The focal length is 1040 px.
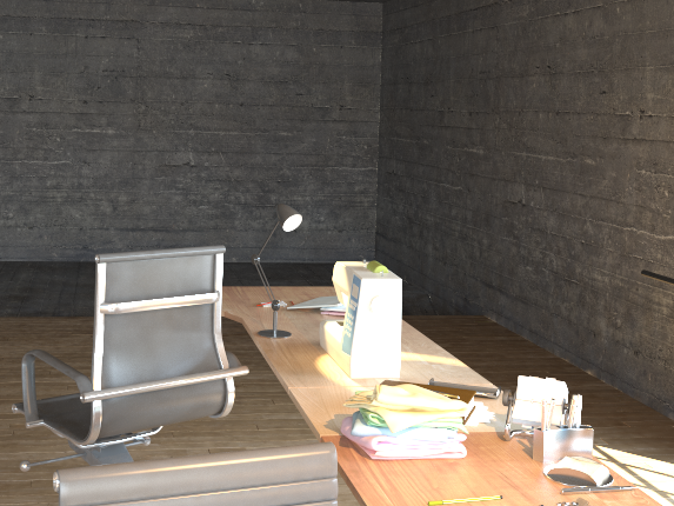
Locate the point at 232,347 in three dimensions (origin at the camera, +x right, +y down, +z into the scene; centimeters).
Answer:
(-63, 56, 630)

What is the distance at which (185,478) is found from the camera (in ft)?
5.71

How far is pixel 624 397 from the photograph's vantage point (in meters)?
5.60

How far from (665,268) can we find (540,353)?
4.65 ft

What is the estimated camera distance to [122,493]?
1.69 metres

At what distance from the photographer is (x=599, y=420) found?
515 cm

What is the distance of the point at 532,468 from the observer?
85.1 inches

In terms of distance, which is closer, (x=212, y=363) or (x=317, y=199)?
(x=212, y=363)

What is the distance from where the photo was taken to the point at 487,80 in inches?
294

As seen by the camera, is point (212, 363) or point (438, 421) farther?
point (212, 363)

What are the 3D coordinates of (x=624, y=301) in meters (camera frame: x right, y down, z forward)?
(1.51, 0.25, 5.65)

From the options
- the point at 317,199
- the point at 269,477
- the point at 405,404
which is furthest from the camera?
the point at 317,199

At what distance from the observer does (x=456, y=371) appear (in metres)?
2.92

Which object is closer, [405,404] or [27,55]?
[405,404]

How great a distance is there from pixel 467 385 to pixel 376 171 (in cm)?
775

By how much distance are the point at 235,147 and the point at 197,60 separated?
926mm

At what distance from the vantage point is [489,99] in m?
7.43

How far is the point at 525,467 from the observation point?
2.17 metres

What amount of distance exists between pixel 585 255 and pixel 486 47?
6.84 feet

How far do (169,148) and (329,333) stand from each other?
7.16m

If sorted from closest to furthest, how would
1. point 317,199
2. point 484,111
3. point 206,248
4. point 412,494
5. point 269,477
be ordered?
point 269,477, point 412,494, point 206,248, point 484,111, point 317,199

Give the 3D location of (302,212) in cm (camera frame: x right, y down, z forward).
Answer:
(-34, -40, 1028)

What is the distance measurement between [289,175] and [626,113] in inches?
199
